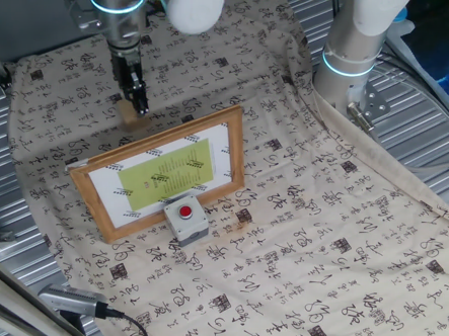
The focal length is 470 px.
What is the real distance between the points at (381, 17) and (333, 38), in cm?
12.4
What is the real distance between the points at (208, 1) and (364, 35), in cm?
37.2
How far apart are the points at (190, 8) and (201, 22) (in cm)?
3.9
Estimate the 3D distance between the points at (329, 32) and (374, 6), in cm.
15.7
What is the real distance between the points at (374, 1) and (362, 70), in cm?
20.8
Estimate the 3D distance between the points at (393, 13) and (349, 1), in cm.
9.3
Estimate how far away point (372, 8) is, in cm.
90.1
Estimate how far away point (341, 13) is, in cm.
98.3
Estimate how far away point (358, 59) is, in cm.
103.5
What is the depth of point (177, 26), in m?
0.808
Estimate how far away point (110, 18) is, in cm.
88.5
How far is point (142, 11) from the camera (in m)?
0.911
